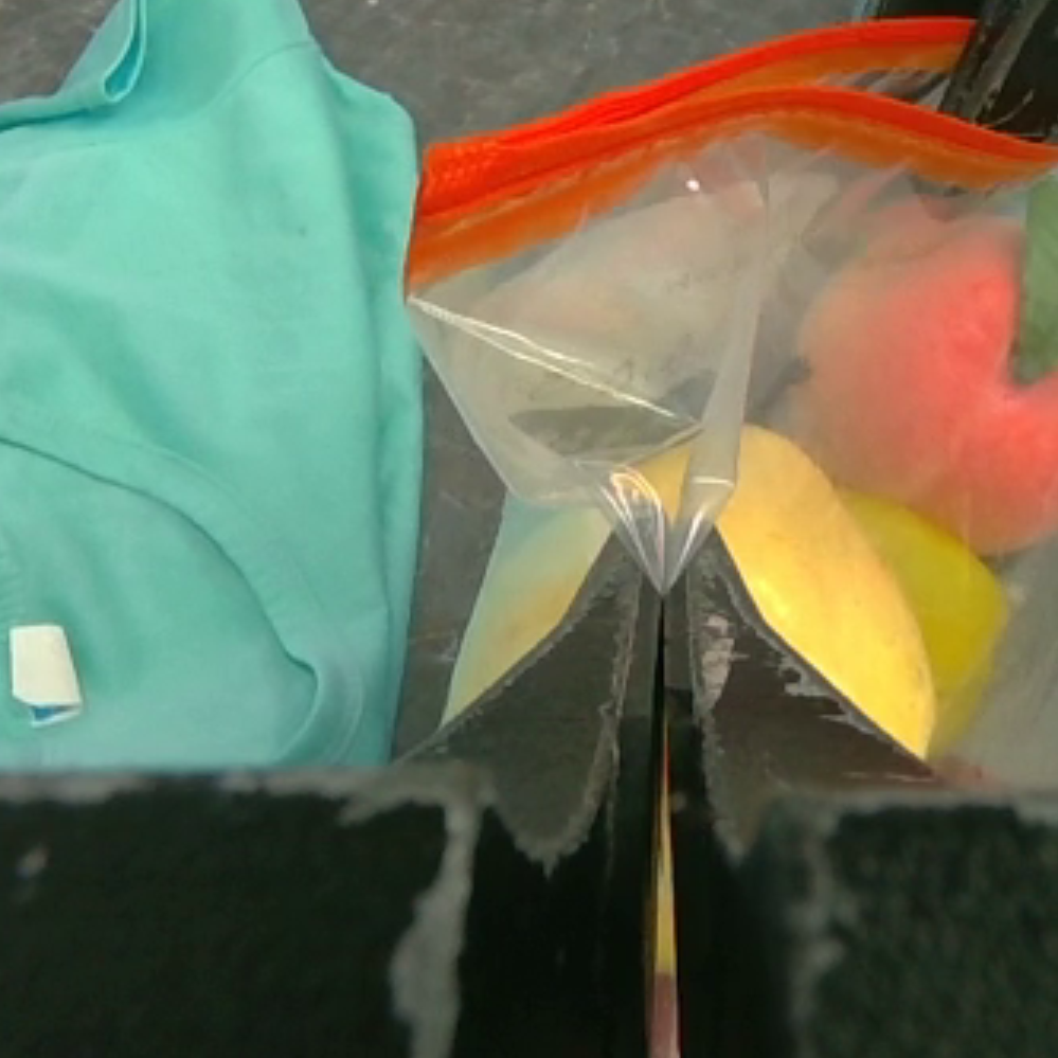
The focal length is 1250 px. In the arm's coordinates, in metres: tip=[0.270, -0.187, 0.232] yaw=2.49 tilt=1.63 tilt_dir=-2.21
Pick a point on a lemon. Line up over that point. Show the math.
Lemon: at (957, 598)
Going straight down, the gripper lands at: (540, 1051)
Error right in the picture ≈ 0.072 m
Error up in the picture ≈ 0.054 m
Picture right, in the arm's axes = (cos(yaw), sin(yaw)) = (cos(2.49), sin(2.49)) = (-0.795, 0.606)
Picture up, in the arm's axes = (-sin(yaw), cos(yaw)) = (-0.606, -0.795)
Move = error right × picture right + error up × picture up = 0.072 × (-0.795, 0.606) + 0.054 × (-0.606, -0.795) = (-0.090, 0.001) m
Target = tip + move = (0.270, -0.187) + (-0.090, 0.001) = (0.180, -0.186) m
Length of the move = √((-0.090)² + 0.001²) = 0.090 m
Already lined up (within 0.02 m)? 0.090 ≥ 0.02, so no
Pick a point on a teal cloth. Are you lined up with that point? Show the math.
Teal cloth: at (81, 376)
Going straight down, the gripper lands at: (540, 1051)
Error right in the picture ≈ -0.158 m
Error up in the picture ≈ 0.176 m
Picture right, in the arm's axes = (cos(yaw), sin(yaw)) = (cos(2.49), sin(2.49)) = (-0.795, 0.606)
Picture up, in the arm's axes = (-sin(yaw), cos(yaw)) = (-0.606, -0.795)
Move = error right × picture right + error up × picture up = -0.158 × (-0.795, 0.606) + 0.176 × (-0.606, -0.795) = (0.019, -0.236) m
Target = tip + move = (0.270, -0.187) + (0.019, -0.236) = (0.289, -0.423) m
Length of the move = √(0.019² + (-0.236)²) = 0.237 m
Lined up (within 0.02 m)? 0.237 ≥ 0.02, so no
